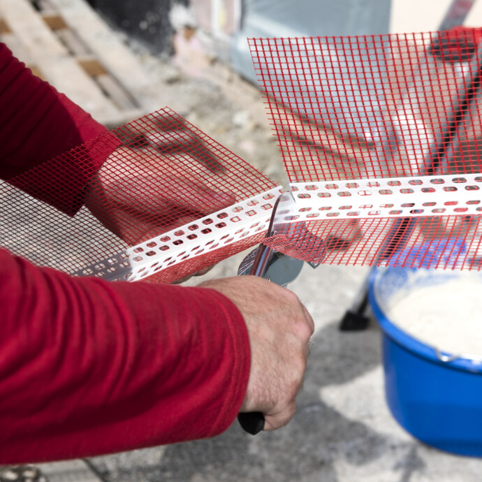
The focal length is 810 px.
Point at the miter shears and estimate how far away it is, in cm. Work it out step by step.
Location: (271, 272)
Opposite edges: (248, 432), (283, 193)
Size in the image = √((283 - 248)² + (432 - 193)²) = 242 px
True size ≈ 20.0 cm
Depth = focal length × true size / size in the image = 810 × 20.0 / 242 = 66.9 cm
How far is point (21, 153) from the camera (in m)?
0.755
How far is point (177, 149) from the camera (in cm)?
73.0
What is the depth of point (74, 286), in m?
0.543
